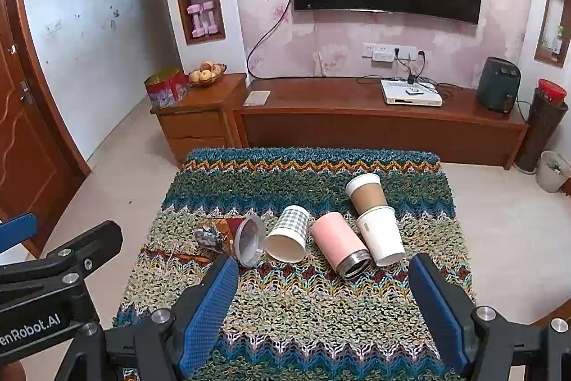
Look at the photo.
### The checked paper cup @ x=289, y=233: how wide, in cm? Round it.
The real-world width of the checked paper cup @ x=289, y=233 is close to 6 cm.

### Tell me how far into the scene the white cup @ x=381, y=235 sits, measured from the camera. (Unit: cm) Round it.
The range from the camera to the white cup @ x=381, y=235 is 44 cm.

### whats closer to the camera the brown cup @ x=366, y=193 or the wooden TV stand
The brown cup @ x=366, y=193 and the wooden TV stand differ in depth, and the closer of them is the brown cup.

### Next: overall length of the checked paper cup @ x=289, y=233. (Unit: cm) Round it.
The real-world length of the checked paper cup @ x=289, y=233 comes to approximately 10 cm.

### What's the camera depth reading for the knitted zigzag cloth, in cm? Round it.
The distance between the lens and the knitted zigzag cloth is 40 cm.

